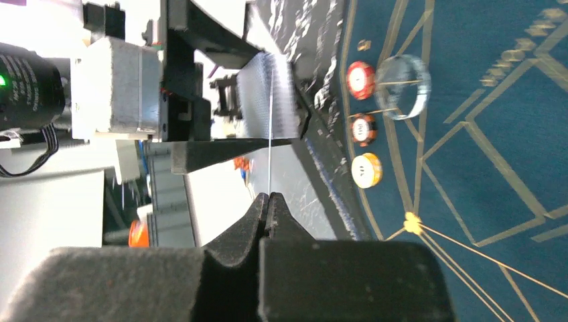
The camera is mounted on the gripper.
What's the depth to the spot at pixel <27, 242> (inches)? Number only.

105.0

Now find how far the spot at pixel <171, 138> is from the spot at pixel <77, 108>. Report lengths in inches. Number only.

3.3

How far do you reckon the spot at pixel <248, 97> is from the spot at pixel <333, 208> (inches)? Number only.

10.9

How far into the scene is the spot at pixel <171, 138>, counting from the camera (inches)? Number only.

8.6

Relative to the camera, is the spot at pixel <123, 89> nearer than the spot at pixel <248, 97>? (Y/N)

Y

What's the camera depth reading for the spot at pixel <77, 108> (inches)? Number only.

5.3

